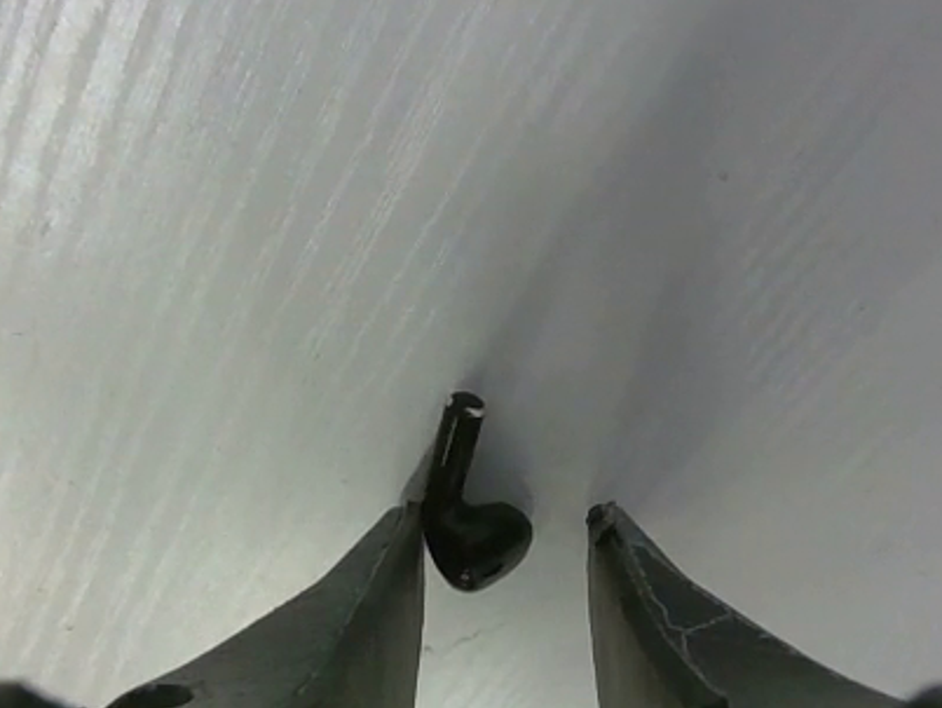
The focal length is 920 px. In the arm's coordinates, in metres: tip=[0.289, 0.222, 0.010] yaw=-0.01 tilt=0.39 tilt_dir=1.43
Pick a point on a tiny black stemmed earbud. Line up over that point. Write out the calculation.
Tiny black stemmed earbud: pixel (472, 523)
Going straight down, the gripper lands at: (506, 523)
Gap right in the picture ≈ -0.005 m
Gap up in the picture ≈ 0.002 m
Picture right, in the arm's axes = (cos(yaw), sin(yaw)) = (cos(-0.01), sin(-0.01)) = (1.000, -0.010)
Picture up, in the arm's axes = (-sin(yaw), cos(yaw)) = (0.010, 1.000)
Move = gap right × picture right + gap up × picture up = -0.005 × (1.000, -0.010) + 0.002 × (0.010, 1.000) = (-0.005, 0.002) m
Goal = tip + move = (0.289, 0.222) + (-0.005, 0.002) = (0.284, 0.224) m
Length of the move = √((-0.005)² + 0.002²) = 0.005 m
Lined up before the move (within 0.02 m)? 0.005 < 0.02, so yes
